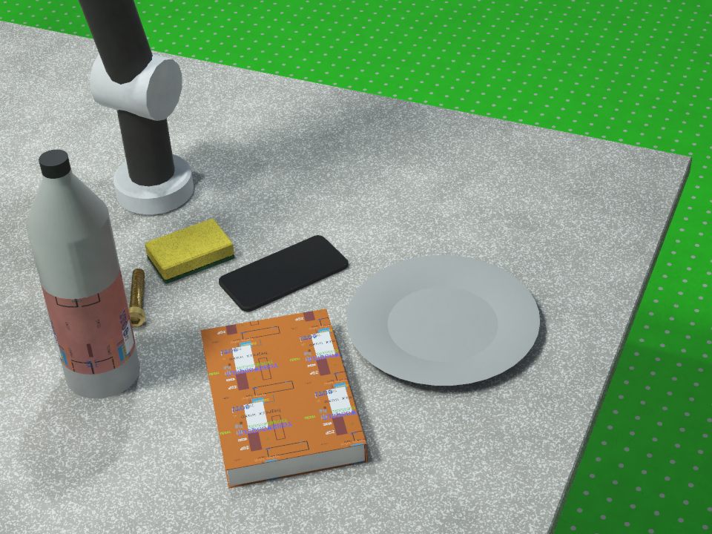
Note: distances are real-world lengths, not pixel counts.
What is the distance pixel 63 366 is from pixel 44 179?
259 mm

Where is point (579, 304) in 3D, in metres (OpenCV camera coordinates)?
(0.276, 0.046, 1.581)

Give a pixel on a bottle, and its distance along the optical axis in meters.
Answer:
(81,282), 1.375 meters

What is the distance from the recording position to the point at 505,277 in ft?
5.26

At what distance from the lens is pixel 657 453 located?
227.8 cm

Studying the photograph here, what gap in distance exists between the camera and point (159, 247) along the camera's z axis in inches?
65.17

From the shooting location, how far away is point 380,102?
1945 mm

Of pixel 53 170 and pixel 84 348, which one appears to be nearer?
pixel 53 170

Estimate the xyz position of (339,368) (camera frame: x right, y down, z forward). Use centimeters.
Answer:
(-1.9, 11.6, 146.9)

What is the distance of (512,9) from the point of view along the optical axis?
3513 millimetres

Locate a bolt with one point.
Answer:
[137,298]

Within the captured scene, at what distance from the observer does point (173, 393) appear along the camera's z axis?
1.49 meters

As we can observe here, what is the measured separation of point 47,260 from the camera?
4.458ft

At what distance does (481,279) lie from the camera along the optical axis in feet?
5.27

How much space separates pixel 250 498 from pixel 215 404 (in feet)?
0.40

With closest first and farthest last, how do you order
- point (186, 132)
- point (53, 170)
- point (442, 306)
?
point (53, 170) → point (442, 306) → point (186, 132)

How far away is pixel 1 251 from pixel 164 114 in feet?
0.94

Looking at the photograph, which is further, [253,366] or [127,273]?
[127,273]
